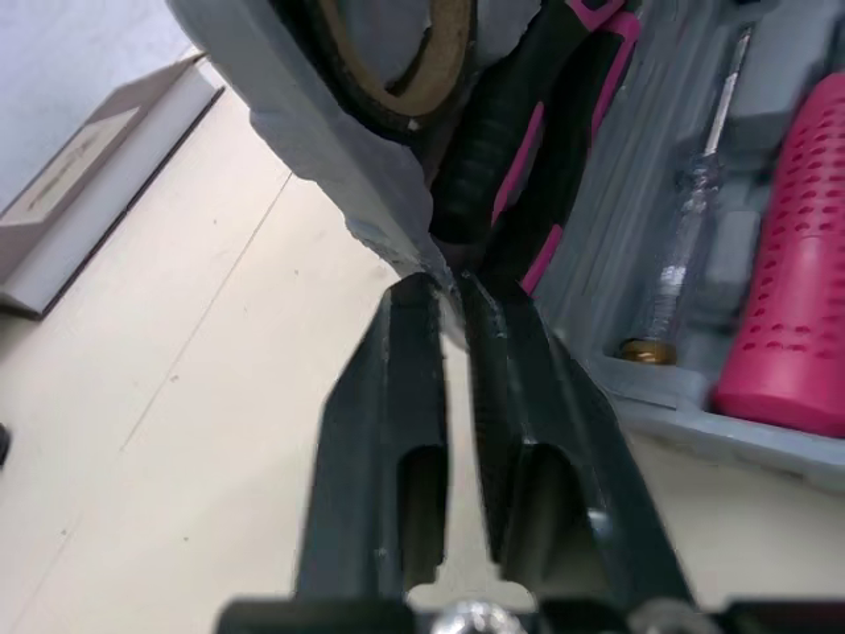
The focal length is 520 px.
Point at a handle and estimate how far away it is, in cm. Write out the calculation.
Location: (489, 139)
Edge pixels: (470, 103), (525, 131)
Apparent span = √((525 − 470)² + (131 − 103)²) = 62 px
Actual span ≈ 1.1 cm
Depth = focal length × actual span ÷ apparent span = 520 × 1.1 ÷ 62 = 9.2 cm
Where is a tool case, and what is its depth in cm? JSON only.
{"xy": [594, 280], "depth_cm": 13.4}
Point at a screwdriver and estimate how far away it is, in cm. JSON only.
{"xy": [681, 260], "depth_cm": 13.2}
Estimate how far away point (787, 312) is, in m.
0.105
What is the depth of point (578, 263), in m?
0.136
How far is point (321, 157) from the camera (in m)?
0.078
